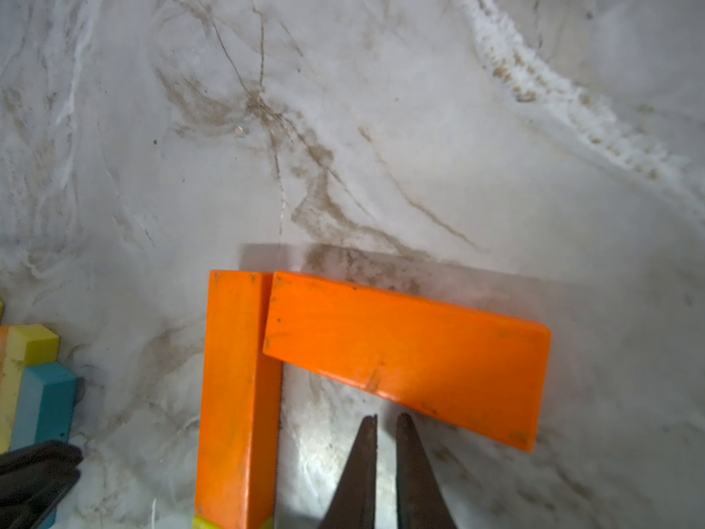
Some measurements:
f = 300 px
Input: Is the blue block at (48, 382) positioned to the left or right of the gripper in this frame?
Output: left
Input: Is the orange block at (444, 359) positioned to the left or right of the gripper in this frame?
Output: right
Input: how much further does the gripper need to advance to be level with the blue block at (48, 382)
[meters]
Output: roughly 0.059 m
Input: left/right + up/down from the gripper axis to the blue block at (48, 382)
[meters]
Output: 0.197 m left, then 0.046 m down
